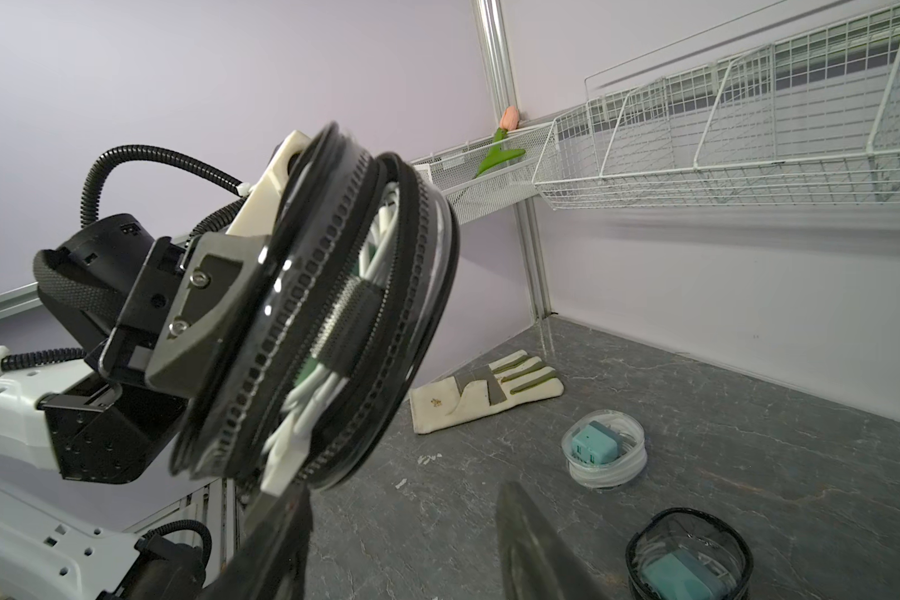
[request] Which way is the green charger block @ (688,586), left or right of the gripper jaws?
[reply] right
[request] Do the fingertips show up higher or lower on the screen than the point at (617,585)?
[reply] The fingertips are higher in the 2D image.
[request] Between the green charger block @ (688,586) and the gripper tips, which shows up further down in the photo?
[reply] In the photo, the green charger block @ (688,586) appears further down.
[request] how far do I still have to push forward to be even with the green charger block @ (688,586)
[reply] I'd say 0.114m.
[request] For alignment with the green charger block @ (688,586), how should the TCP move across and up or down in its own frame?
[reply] Move the gripper 0.236m to the right and 0.252m down.
